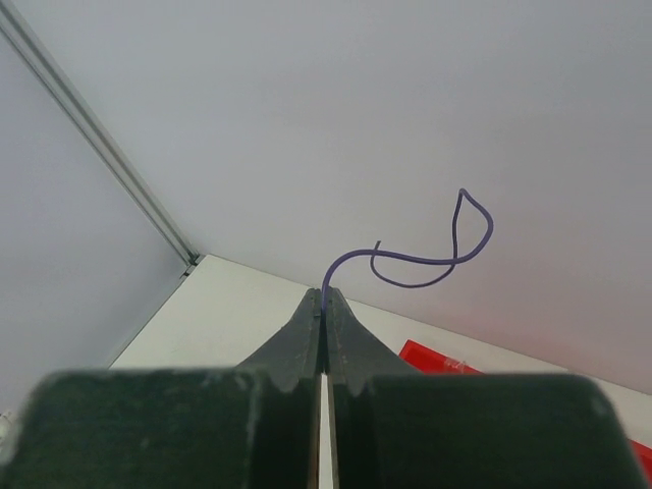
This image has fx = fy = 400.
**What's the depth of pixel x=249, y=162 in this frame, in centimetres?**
approximately 53.2cm

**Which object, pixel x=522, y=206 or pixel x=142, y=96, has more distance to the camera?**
pixel x=142, y=96

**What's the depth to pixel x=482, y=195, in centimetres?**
approximately 38.0cm

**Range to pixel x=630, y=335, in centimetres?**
approximately 41.6cm

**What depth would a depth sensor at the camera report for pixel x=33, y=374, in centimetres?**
approximately 68.3cm

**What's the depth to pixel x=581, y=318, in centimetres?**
approximately 43.4cm

